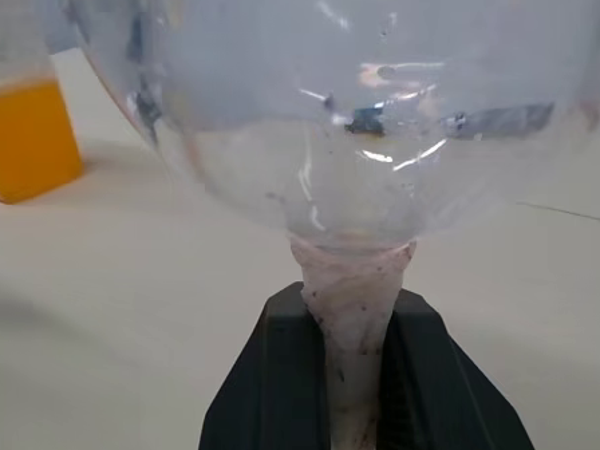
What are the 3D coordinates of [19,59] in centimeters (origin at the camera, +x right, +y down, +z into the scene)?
(-15.9, -9.4, 29.6)

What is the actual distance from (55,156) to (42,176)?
0.01 metres

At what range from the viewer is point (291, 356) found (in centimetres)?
6.8

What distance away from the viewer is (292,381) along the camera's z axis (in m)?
0.06

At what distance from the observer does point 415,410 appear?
0.207 feet

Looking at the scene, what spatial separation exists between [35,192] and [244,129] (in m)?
0.29

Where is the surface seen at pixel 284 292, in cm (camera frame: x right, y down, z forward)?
(-0.2, 1.1, 8.3)

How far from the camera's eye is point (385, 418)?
0.07 metres

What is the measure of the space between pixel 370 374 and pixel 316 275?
0.02 metres

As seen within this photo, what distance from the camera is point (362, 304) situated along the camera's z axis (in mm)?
73

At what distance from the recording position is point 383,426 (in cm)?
7.4

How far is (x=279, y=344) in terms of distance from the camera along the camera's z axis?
0.07m

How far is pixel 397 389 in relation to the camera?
0.225 ft

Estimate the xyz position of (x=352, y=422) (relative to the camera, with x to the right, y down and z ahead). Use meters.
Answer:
(0.008, 0.029, 0.077)

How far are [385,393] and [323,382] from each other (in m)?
0.01

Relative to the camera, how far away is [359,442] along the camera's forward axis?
78 mm
